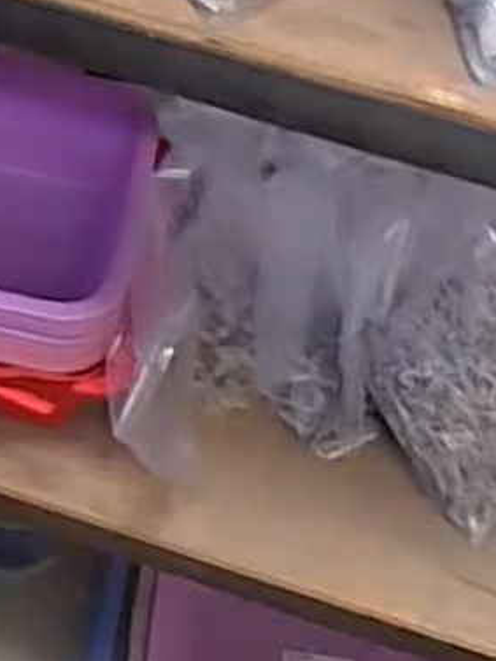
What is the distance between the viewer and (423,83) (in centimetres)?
47.5

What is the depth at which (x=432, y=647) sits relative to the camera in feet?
2.443

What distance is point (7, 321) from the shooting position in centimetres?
67.4

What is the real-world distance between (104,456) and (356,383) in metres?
0.180

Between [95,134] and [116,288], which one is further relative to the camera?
[95,134]

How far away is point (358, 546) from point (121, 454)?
6.52 inches

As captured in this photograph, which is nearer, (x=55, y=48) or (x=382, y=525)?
(x=55, y=48)

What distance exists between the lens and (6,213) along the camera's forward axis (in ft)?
2.782

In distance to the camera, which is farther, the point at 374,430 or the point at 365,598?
the point at 374,430

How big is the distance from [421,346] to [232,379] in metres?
0.132

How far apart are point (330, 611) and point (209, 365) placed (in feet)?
0.608

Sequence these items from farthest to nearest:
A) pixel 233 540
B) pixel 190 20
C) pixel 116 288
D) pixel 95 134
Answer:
pixel 95 134
pixel 233 540
pixel 116 288
pixel 190 20

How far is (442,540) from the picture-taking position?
0.775 metres

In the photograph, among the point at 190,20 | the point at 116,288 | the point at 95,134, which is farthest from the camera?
the point at 95,134

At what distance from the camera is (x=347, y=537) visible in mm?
764

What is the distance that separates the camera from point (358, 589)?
738mm

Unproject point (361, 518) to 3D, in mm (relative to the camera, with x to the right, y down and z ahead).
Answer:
(75, 124, 780)

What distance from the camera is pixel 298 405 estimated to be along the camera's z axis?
2.671ft

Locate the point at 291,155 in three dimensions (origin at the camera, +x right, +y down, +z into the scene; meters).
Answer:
(0.034, -0.141, 0.939)

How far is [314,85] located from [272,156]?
18.28 inches

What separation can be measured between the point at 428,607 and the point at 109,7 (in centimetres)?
43.2

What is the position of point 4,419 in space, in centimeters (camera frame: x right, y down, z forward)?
(-16.5, 6.0, 77.3)

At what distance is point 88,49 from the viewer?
49.3 cm
